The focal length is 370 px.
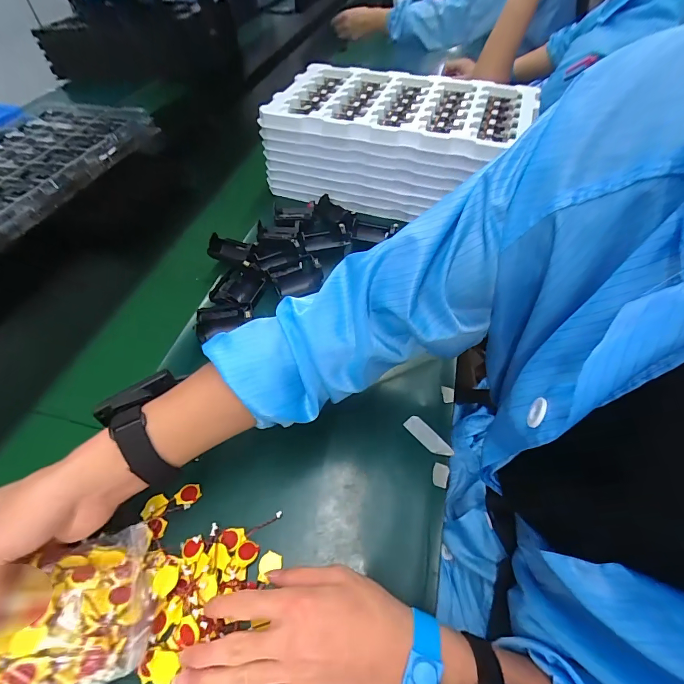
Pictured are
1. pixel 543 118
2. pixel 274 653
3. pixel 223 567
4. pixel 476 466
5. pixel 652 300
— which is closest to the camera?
pixel 652 300

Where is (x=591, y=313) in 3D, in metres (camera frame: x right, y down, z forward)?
(0.135, -0.015, 0.200)

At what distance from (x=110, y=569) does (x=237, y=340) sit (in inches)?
8.49

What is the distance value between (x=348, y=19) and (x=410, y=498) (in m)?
1.143

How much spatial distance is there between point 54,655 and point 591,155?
45.3 centimetres

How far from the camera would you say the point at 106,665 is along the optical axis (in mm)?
255

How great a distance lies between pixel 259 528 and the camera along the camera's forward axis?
353mm

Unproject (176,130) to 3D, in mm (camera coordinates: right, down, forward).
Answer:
(-421, -538, 939)

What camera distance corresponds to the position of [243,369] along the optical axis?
30.3 centimetres

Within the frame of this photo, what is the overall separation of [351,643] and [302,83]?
2.601 ft

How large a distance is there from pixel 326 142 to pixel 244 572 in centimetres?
59.5

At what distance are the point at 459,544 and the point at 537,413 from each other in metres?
0.292

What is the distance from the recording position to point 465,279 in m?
0.265

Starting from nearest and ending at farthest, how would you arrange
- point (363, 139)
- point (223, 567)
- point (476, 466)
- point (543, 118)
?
point (543, 118) → point (223, 567) → point (476, 466) → point (363, 139)

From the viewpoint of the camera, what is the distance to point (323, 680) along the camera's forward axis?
0.257m

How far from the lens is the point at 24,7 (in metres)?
1.309

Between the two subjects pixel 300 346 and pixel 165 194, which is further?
pixel 165 194

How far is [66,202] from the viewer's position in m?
0.693

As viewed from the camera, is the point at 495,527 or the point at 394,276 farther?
the point at 495,527

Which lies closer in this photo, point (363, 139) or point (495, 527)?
point (495, 527)

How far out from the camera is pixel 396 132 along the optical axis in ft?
1.777

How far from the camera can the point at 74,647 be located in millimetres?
256

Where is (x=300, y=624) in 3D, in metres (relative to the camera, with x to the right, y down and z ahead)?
(-0.030, 0.202, 0.264)
